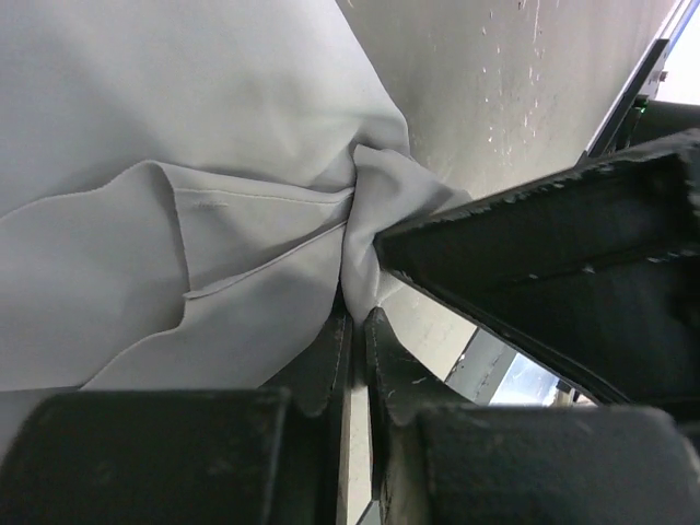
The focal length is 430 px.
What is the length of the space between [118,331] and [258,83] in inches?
2.42

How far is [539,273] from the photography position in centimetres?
11.2

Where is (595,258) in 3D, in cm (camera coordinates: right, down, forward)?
(5.9, -0.1, 10.4)

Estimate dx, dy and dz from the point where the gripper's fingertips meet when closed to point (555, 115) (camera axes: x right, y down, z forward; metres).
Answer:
(0.122, -0.110, 0.112)

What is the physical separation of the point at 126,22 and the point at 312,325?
0.298ft

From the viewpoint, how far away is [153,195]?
8.5cm

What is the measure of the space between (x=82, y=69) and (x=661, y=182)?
11.6 centimetres

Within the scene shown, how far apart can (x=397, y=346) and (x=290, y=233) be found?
4.1 centimetres

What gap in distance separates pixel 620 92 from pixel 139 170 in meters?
0.422

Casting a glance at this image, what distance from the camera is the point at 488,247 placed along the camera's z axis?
0.387 ft

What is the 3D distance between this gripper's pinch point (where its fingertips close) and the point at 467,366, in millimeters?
178

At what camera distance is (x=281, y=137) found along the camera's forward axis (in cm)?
10.5

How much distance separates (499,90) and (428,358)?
14.3cm

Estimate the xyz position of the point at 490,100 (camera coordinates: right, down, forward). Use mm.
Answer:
(60, -72, 188)

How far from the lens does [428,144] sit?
0.162 metres

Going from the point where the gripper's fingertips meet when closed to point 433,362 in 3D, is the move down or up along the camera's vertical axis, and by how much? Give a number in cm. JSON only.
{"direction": "down", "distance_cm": 3.9}

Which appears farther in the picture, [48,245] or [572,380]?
[572,380]

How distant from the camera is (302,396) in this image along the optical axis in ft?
0.248

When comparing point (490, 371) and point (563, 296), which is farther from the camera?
point (490, 371)

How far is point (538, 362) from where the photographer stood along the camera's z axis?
111 mm

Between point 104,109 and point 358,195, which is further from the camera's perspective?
point 358,195

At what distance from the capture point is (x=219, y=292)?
104 mm

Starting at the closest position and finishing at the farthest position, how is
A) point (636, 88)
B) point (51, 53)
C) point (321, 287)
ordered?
point (51, 53)
point (321, 287)
point (636, 88)

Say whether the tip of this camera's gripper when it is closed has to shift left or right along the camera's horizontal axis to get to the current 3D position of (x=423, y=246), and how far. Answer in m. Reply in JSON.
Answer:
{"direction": "right", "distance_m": 0.019}

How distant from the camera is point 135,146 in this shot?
0.264ft

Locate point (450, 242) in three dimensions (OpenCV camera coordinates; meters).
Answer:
(0.027, -0.006, 0.123)

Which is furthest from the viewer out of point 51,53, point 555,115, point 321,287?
point 555,115
